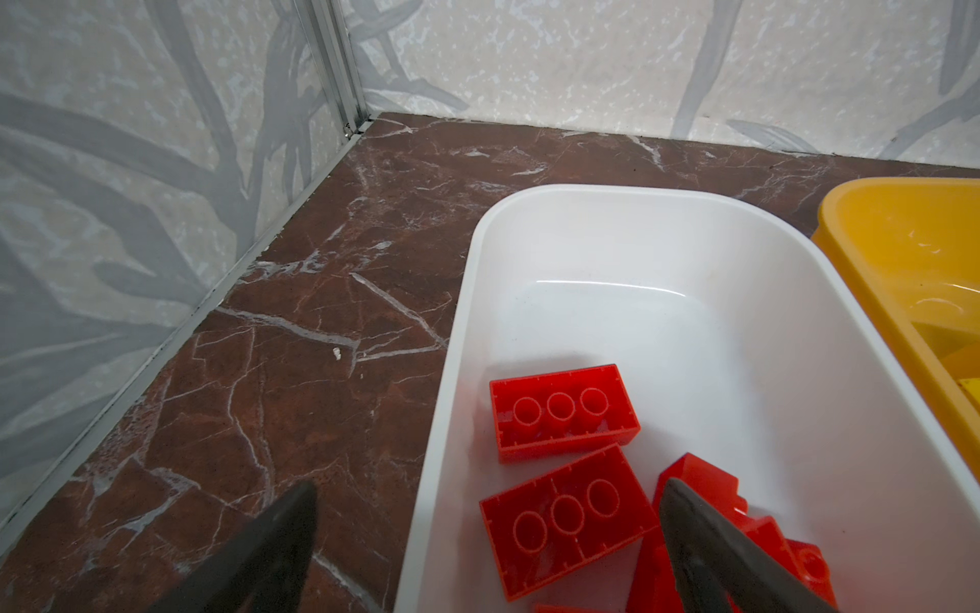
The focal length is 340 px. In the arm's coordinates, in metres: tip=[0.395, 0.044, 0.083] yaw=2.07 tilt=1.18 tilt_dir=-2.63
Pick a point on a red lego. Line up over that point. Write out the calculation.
Red lego: pixel (566, 411)
Going straight down, the gripper lands at: (489, 541)
Gap right in the picture ≈ 0.038 m
Gap up in the picture ≈ 0.048 m
Picture right, in the arm's axes = (cos(yaw), sin(yaw)) = (cos(2.07), sin(2.07)) = (-0.479, 0.878)
Picture up, in the arm's axes = (-sin(yaw), cos(yaw)) = (-0.878, -0.479)
Move = gap right × picture right + gap up × picture up = 0.038 × (-0.479, 0.878) + 0.048 × (-0.878, -0.479) = (-0.060, 0.010) m
Goal = tip + move = (0.395, 0.044) + (-0.060, 0.010) = (0.335, 0.054) m
Distance to move = √((-0.060)² + 0.010²) = 0.061 m
Already lined up (within 0.02 m)? 0.061 ≥ 0.02, so no
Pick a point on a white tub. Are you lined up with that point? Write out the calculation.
White tub: pixel (671, 284)
Going straight down, the gripper lands at: (489, 541)
Gap right in the picture ≈ 0.120 m
Gap up in the picture ≈ 0.130 m
Picture right, in the arm's axes = (cos(yaw), sin(yaw)) = (cos(2.07), sin(2.07)) = (-0.479, 0.878)
Picture up, in the arm's axes = (-sin(yaw), cos(yaw)) = (-0.878, -0.479)
Move = gap right × picture right + gap up × picture up = 0.120 × (-0.479, 0.878) + 0.130 × (-0.878, -0.479) = (-0.172, 0.043) m
Goal = tip + move = (0.395, 0.044) + (-0.172, 0.043) = (0.223, 0.087) m
Distance to move = √((-0.172)² + 0.043²) = 0.177 m
Lined up (within 0.02 m)? 0.177 ≥ 0.02, so no
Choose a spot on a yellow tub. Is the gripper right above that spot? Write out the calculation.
Yellow tub: pixel (896, 235)
Going straight down, the gripper lands at: (489, 541)
Gap right in the picture ≈ 0.240 m
Gap up in the picture ≈ 0.133 m
Picture right, in the arm's axes = (cos(yaw), sin(yaw)) = (cos(2.07), sin(2.07)) = (-0.479, 0.878)
Picture up, in the arm's axes = (-sin(yaw), cos(yaw)) = (-0.878, -0.479)
Move = gap right × picture right + gap up × picture up = 0.240 × (-0.479, 0.878) + 0.133 × (-0.878, -0.479) = (-0.232, 0.147) m
Goal = tip + move = (0.395, 0.044) + (-0.232, 0.147) = (0.163, 0.191) m
Distance to move = √((-0.232)² + 0.147²) = 0.275 m
Lined up (within 0.02 m)? 0.275 ≥ 0.02, so no
